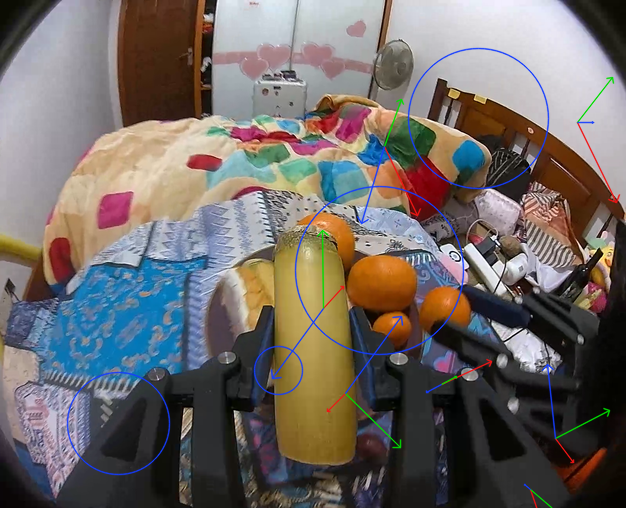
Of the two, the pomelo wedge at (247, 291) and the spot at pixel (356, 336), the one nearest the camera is the spot at pixel (356, 336).
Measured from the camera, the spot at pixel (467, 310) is thirteen centimetres away.
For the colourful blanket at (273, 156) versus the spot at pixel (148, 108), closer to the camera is the colourful blanket at (273, 156).
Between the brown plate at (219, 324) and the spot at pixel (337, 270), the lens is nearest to the spot at pixel (337, 270).
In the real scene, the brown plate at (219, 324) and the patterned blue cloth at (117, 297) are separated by fourteen centimetres, point to point.
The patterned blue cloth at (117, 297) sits twenty centimetres from the camera.
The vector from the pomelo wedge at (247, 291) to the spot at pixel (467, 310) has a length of fifteen centimetres.
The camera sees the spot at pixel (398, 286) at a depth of eighteen centimetres.
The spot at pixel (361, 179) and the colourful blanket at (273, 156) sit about twenty-two centimetres from each other.
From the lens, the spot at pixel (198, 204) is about thirty-eight centimetres away.
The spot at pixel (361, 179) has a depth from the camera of fifty-three centimetres.
